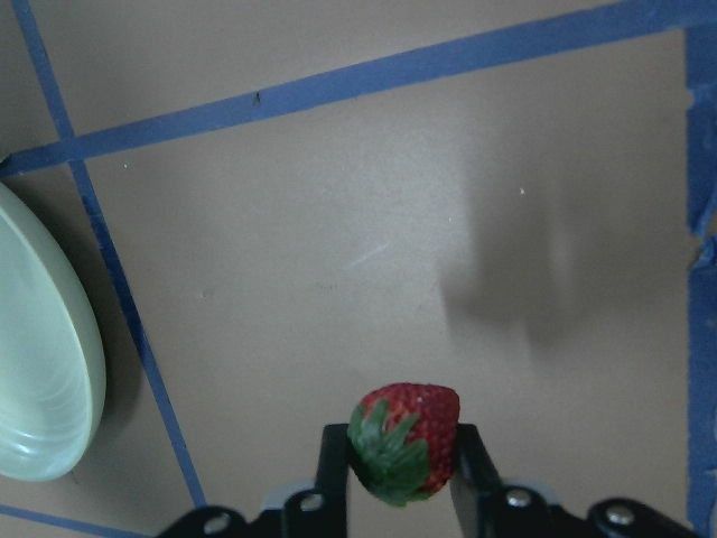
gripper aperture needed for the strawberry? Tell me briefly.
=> 2.8 centimeters wide.
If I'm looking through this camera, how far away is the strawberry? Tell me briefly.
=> Around 13.6 centimeters.
